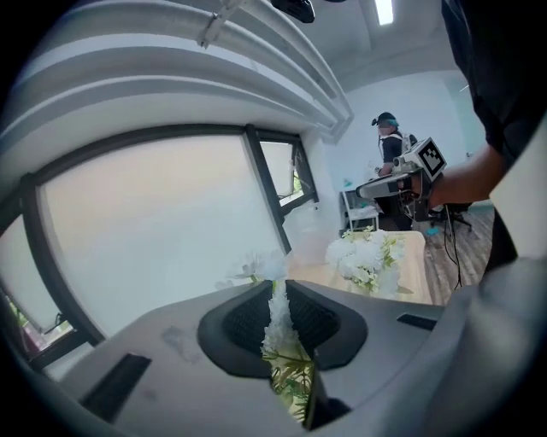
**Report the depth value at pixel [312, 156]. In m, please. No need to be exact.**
1.6

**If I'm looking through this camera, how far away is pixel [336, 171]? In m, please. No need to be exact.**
1.8

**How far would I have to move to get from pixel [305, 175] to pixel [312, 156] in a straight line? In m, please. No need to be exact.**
0.3

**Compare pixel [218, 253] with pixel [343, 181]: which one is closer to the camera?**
pixel [218, 253]

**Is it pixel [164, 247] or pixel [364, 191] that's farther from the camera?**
pixel [164, 247]

